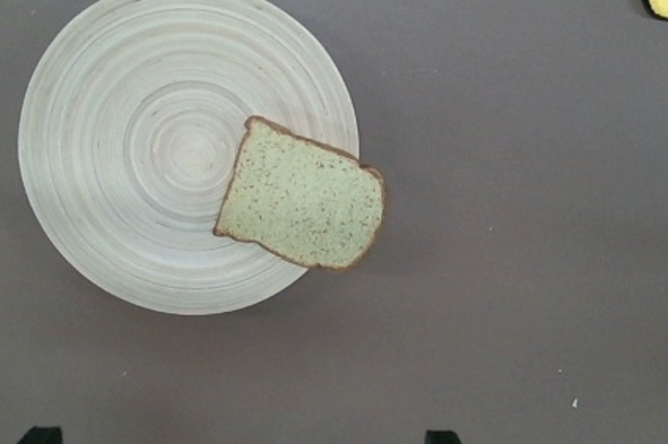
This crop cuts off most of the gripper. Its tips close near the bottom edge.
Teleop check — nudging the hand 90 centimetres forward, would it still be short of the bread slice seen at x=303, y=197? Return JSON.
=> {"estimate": false}
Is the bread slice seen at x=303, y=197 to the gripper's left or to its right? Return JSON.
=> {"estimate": "right"}
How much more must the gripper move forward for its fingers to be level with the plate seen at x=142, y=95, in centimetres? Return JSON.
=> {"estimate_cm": 39.9}
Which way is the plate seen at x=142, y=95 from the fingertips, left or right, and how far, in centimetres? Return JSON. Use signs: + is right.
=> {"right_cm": -11.9}
